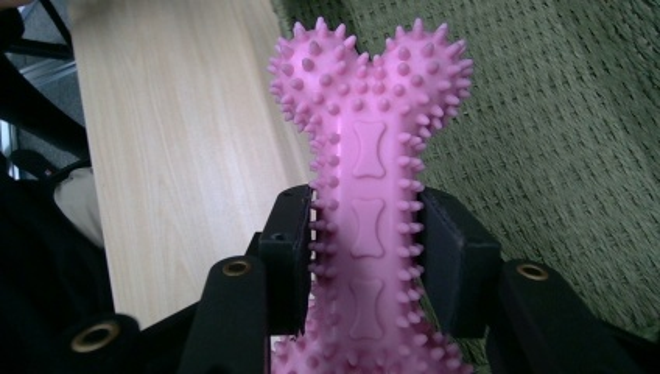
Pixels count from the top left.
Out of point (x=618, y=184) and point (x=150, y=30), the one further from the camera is point (x=150, y=30).
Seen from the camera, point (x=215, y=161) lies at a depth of 32.1 cm.
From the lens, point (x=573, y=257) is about 24.8 cm away.
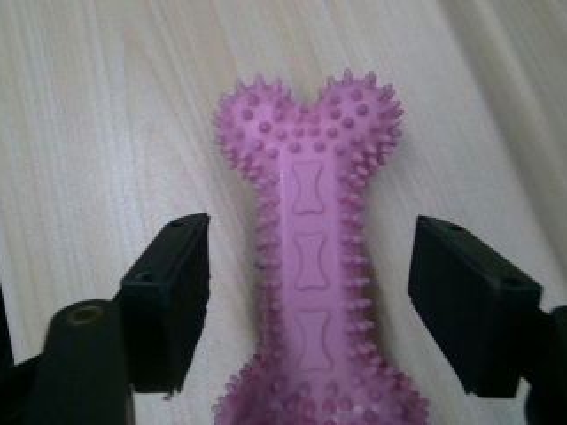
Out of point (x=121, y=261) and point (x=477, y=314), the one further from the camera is point (x=121, y=261).
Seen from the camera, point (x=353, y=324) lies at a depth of 10.2 cm.
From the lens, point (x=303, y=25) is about 15.0 cm away.
